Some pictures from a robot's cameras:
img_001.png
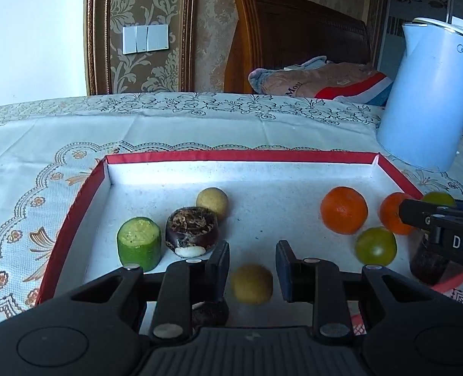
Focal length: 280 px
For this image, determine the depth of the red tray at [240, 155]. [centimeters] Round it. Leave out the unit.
29
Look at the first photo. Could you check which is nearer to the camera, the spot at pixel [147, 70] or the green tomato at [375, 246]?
green tomato at [375, 246]
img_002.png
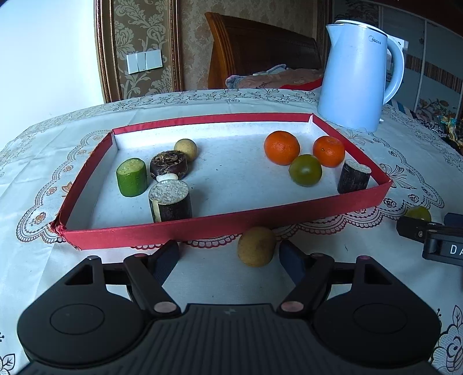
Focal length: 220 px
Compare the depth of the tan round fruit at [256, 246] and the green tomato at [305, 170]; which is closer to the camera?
tan round fruit
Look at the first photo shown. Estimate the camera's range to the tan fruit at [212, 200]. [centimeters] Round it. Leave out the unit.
24
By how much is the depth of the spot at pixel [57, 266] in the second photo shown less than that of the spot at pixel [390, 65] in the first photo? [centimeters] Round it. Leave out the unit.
282
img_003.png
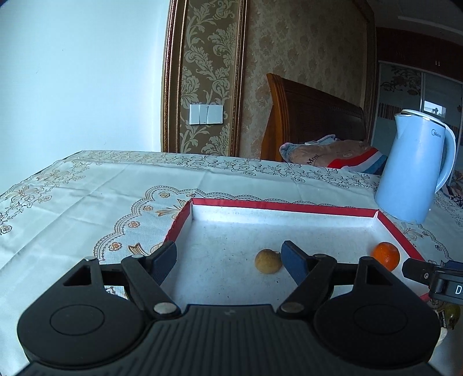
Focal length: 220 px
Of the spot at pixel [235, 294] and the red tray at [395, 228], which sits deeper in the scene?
red tray at [395, 228]
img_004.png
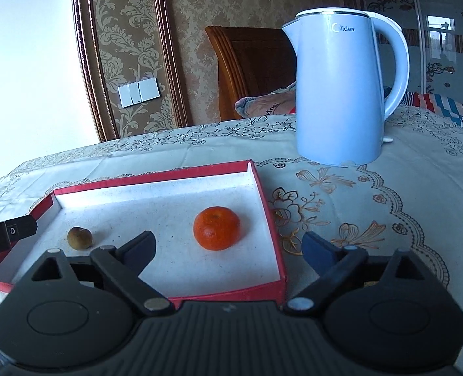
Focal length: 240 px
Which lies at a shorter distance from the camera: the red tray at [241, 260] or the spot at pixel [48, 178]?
red tray at [241, 260]
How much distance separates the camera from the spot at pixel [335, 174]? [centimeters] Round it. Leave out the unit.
31
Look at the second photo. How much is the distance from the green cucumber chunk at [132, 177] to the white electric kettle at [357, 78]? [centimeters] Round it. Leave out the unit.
42
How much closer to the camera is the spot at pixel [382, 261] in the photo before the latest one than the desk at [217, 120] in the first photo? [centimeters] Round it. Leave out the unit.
23
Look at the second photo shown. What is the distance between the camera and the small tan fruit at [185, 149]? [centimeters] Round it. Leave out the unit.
25
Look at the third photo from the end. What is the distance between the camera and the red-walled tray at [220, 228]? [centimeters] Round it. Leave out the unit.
16
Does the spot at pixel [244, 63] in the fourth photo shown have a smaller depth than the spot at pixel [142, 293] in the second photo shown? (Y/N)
N
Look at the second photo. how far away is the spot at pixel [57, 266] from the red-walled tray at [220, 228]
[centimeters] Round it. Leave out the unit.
15
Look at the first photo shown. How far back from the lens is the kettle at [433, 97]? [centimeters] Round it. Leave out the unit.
32
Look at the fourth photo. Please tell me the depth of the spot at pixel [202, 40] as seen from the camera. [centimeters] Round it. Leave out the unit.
106
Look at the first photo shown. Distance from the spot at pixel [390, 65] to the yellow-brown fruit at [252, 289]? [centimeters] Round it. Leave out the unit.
379
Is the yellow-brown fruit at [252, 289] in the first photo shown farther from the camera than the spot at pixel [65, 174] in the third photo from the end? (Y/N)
N
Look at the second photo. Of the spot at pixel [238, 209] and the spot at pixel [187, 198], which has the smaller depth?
spot at pixel [187, 198]
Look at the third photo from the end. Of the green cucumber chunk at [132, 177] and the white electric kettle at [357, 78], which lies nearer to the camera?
green cucumber chunk
